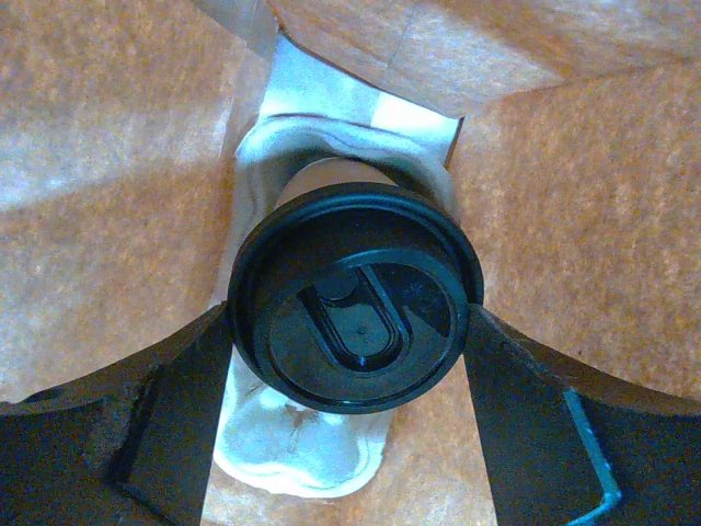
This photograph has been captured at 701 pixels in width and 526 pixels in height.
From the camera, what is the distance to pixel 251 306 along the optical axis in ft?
0.453

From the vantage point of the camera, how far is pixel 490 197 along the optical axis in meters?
0.234

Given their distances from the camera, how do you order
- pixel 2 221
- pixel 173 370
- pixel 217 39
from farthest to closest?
pixel 2 221
pixel 217 39
pixel 173 370

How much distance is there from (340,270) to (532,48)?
166 millimetres

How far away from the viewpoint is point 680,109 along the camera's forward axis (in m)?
0.209

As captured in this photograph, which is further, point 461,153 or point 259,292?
point 461,153

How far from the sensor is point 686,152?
0.215m

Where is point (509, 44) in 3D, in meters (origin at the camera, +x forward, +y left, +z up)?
(0.210, -0.077, 0.110)

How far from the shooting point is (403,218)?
13.8 cm

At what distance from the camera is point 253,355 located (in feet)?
0.468

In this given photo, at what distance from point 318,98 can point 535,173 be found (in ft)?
0.402

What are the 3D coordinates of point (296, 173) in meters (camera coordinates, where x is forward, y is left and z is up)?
(0.237, 0.032, 0.051)

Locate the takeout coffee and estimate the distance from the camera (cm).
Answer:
(351,263), 12.2 cm

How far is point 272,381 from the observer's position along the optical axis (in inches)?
3.34

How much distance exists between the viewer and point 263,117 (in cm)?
23.5

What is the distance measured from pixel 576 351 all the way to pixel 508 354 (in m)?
0.177

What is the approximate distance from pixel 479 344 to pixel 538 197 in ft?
0.421

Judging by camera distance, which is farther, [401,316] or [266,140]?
[266,140]

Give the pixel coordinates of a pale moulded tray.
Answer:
[296, 449]
